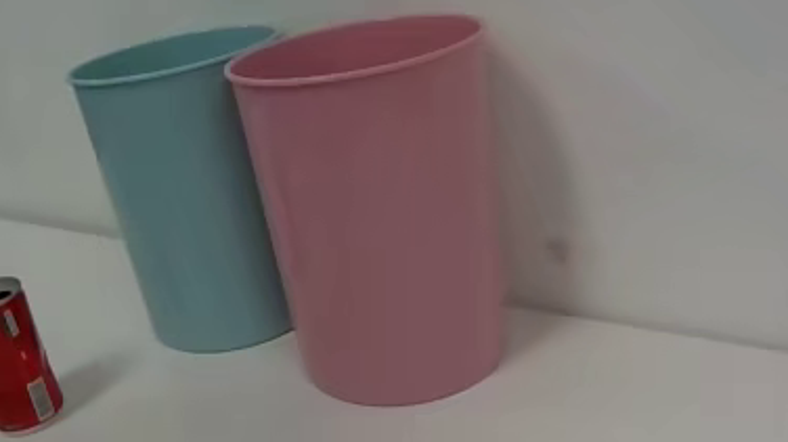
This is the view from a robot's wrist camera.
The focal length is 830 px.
Is the measured width of the pink bin at 378,181 above 200 millimeters? Answer yes or no.
no
Which direction, right or left, gets the light blue bin at 168,139 over to the pink bin at 378,181?
right
